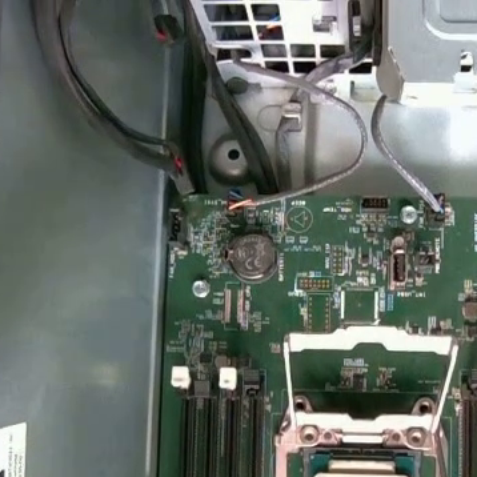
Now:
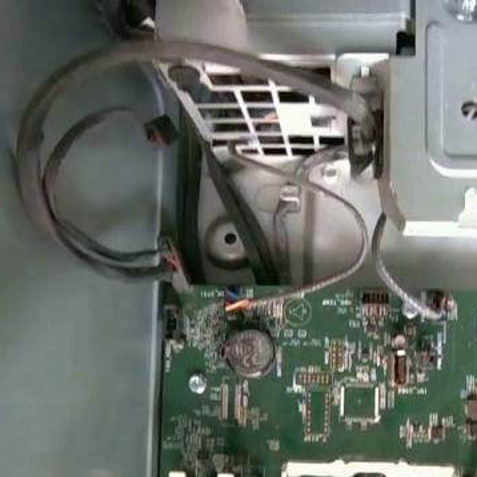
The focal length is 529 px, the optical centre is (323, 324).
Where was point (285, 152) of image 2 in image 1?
[287, 67]
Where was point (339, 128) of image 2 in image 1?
[339, 31]
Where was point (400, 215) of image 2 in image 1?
[398, 78]
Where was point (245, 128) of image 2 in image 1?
[249, 34]
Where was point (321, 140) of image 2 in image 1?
[323, 50]
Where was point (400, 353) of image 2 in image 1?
[399, 253]
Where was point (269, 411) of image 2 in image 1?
[271, 314]
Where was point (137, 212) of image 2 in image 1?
[145, 111]
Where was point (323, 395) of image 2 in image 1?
[323, 298]
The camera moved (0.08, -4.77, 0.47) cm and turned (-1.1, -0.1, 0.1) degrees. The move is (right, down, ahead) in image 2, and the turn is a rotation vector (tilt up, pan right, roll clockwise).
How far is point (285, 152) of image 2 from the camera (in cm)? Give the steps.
Same point in image 1: (287, 67)
Lens distortion: small
With the camera's turn undone = (287, 67) rotated by (1.1, 0.1, -0.1) degrees = (287, 54)
Disparity in y = 54 - 152 = -98 px
Pixels from centre = 54 - 324 = -270 px
Depth = (focal length * move down - pixels from centre * move ahead) / disparity = (529 * (-4.77) - (-270) * 0.47) / (-98) = (-2523.33 - (-126.9)) / (-98) = -2396.43 / (-98) = 24.5 cm
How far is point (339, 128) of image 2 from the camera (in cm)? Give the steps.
Same point in image 1: (339, 31)
Lens distortion: small
With the camera's turn undone = (339, 31) rotated by (1.1, 0.1, -0.1) degrees = (340, 18)
Disparity in y = 18 - 128 = -110 px
Pixels from centre = 18 - 324 = -306 px
Depth = (focal length * move down - pixels from centre * move ahead) / disparity = (529 * (-4.77) - (-306) * 0.47) / (-110) = (-2523.33 - (-143.82)) / (-110) = -2379.51 / (-110) = 21.6 cm
